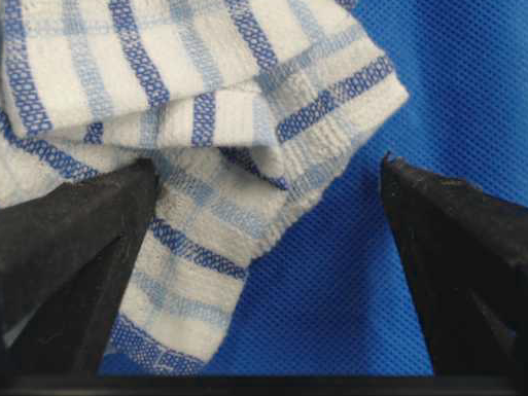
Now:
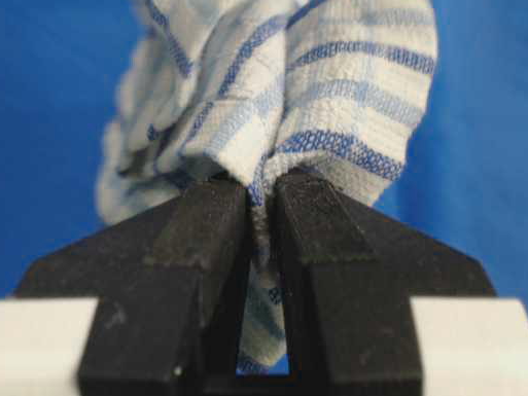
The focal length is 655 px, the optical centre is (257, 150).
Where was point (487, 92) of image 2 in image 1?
out of view
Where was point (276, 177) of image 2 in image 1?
moved
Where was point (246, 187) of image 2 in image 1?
moved
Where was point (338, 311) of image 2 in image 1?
on the gripper
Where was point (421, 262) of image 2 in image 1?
on the gripper
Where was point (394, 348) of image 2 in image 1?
on the gripper
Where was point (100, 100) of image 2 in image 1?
out of view
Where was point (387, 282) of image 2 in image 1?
on the gripper
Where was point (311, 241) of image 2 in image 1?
on the gripper
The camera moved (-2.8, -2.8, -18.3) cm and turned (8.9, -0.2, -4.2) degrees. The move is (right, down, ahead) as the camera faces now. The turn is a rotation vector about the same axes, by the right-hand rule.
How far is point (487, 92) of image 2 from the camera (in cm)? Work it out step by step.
Match in image 1: out of view, so can't triangulate
Depth ≈ 39.4 cm
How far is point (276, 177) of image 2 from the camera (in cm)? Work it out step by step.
Match in image 1: it moved, so can't triangulate
Depth ≈ 14.2 cm
